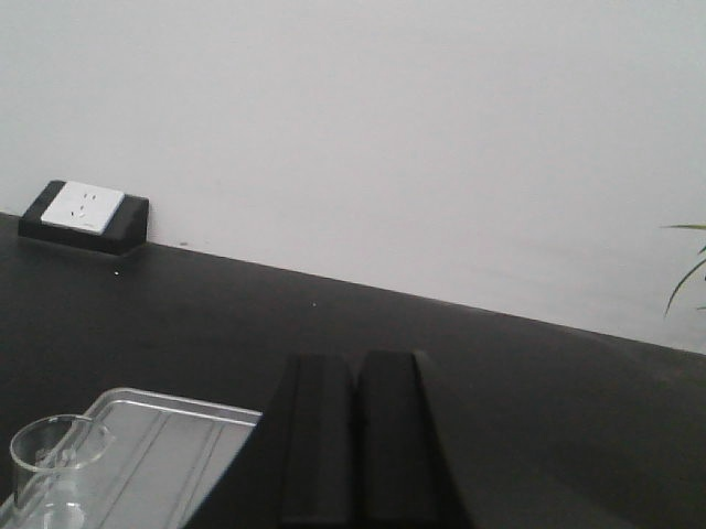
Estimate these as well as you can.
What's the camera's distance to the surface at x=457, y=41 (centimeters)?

I'd estimate 78.1 cm.

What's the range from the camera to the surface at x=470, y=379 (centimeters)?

That's 63.4 cm.

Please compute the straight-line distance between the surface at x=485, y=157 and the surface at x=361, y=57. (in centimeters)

I get 23.6 cm.

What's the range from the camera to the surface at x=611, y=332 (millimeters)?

About 896 mm from the camera.

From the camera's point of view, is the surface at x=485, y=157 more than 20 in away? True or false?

true

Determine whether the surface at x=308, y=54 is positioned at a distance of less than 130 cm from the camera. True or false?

true

